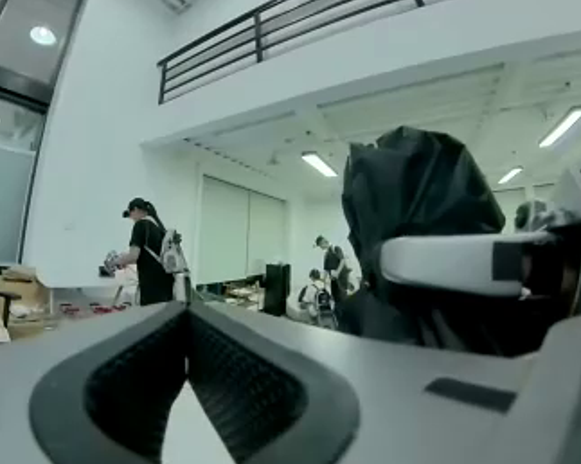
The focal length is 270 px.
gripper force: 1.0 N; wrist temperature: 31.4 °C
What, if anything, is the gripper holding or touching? The gripper does not appear to be holding anything.
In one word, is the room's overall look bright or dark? Bright
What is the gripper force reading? The gripper force reading is 1.0 N.
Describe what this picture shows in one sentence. A wide-angle view from a gripper shows a bright white room with a railed upper level, a few people standing or crouching in the background, and a large black covering and a white mechanical part on the right.
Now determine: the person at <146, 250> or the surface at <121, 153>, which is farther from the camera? The surface at <121, 153>.
